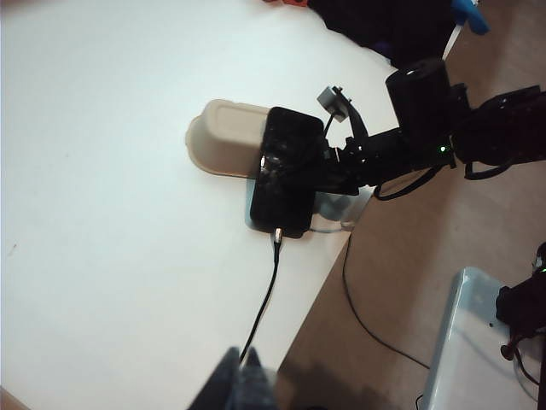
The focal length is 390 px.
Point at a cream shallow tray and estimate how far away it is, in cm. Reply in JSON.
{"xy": [226, 137], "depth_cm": 51.1}
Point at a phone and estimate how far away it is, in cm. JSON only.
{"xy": [283, 183], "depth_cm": 50.1}
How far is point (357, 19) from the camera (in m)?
0.840
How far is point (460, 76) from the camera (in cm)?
205.6
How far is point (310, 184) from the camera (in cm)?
48.6
